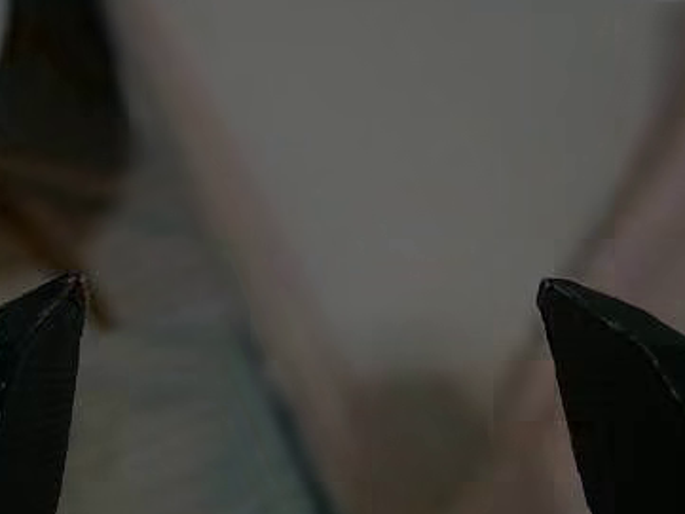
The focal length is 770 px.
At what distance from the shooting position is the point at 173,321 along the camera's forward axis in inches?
33.90

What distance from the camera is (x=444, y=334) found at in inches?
13.94

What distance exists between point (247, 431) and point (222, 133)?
1.576ft

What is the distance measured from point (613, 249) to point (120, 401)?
62.3 centimetres

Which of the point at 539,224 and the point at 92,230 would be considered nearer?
the point at 539,224

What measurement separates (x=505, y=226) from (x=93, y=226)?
2.179 ft

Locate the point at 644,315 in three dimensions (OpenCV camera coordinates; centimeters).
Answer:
(3.7, 0.7, 10.2)

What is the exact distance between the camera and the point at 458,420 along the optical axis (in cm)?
32.6

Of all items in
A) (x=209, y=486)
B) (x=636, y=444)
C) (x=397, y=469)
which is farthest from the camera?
(x=209, y=486)

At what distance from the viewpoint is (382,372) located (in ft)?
1.14

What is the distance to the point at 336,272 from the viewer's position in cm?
38.1

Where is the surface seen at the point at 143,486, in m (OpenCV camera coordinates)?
(-0.215, 0.247, 0.836)

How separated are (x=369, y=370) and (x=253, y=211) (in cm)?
11.2

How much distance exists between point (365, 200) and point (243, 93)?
111 millimetres

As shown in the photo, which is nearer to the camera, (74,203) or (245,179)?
(245,179)

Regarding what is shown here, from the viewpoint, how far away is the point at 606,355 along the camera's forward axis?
99 millimetres

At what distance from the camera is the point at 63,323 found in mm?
99

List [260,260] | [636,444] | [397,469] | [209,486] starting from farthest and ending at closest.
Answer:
[209,486]
[260,260]
[397,469]
[636,444]

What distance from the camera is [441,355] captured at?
0.35 meters

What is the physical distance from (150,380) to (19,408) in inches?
31.06

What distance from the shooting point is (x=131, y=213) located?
0.93m

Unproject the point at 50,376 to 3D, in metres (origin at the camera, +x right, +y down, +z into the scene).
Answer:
(-0.036, 0.015, 0.093)

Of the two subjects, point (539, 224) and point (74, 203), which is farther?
point (74, 203)
